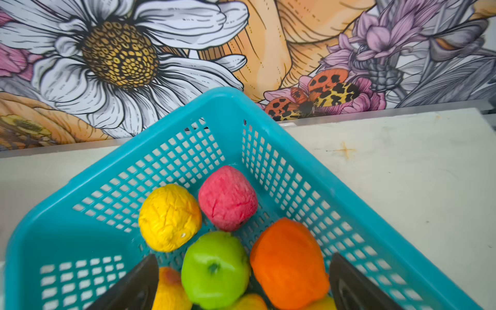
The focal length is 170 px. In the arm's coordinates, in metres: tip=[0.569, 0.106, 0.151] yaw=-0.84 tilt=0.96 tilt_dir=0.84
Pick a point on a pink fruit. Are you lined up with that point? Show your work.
Pink fruit: at (228, 200)
Spot straight below the gripper: (254, 262)
Offset right in the image ~ -0.027 m
Offset up in the image ~ 0.057 m
Image right, in the arm's axes = (cos(yaw), sin(yaw)) = (cos(-0.84), sin(-0.84)) = (0.667, -0.745)
Image up, in the arm's axes = (-sin(yaw), cos(yaw)) = (0.745, 0.667)
Move = offset right * image right + offset up * image up = -0.027 * (0.667, -0.745) + 0.057 * (0.745, 0.667) = (0.024, 0.058) m
Goal = tip + move = (0.569, 0.106) + (0.024, 0.058) = (0.593, 0.164) m
Length of the move = sqrt(0.024**2 + 0.058**2) = 0.063 m
Lined up (within 0.02 m)? 0.063 >= 0.02, so no
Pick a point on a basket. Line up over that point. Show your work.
Basket: at (76, 243)
Spot straight below the gripper: (254, 262)
Offset right in the image ~ -0.198 m
Offset up in the image ~ 0.019 m
Image right, in the arm's axes = (cos(yaw), sin(yaw)) = (cos(-0.84), sin(-0.84)) = (0.667, -0.745)
Image up, in the arm's axes = (-sin(yaw), cos(yaw)) = (0.745, 0.667)
Move = offset right * image right + offset up * image up = -0.198 * (0.667, -0.745) + 0.019 * (0.745, 0.667) = (-0.118, 0.160) m
Goal = tip + move = (0.569, 0.106) + (-0.118, 0.160) = (0.451, 0.266) m
Length of the move = sqrt((-0.118)**2 + 0.160**2) = 0.199 m
Lined up already (within 0.02 m)? 0.199 >= 0.02, so no
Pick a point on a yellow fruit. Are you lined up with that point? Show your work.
Yellow fruit: at (169, 220)
Spot straight below the gripper: (254, 262)
Offset right in the image ~ -0.090 m
Offset up in the image ~ 0.039 m
Image right, in the arm's axes = (cos(yaw), sin(yaw)) = (cos(-0.84), sin(-0.84)) = (0.667, -0.745)
Image up, in the arm's axes = (-sin(yaw), cos(yaw)) = (0.745, 0.667)
Move = offset right * image right + offset up * image up = -0.090 * (0.667, -0.745) + 0.039 * (0.745, 0.667) = (-0.031, 0.093) m
Goal = tip + move = (0.569, 0.106) + (-0.031, 0.093) = (0.538, 0.199) m
Length of the move = sqrt((-0.031)**2 + 0.093**2) = 0.098 m
Lined up (within 0.02 m)? 0.098 >= 0.02, so no
